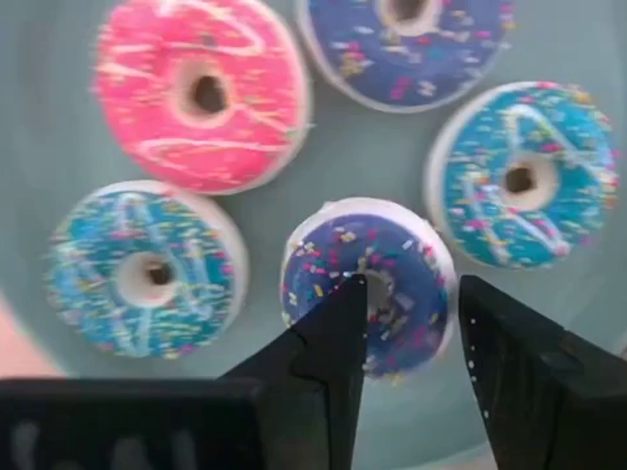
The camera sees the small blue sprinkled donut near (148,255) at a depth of four inches.
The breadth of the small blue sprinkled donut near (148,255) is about two inches.
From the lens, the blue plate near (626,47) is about four inches away.
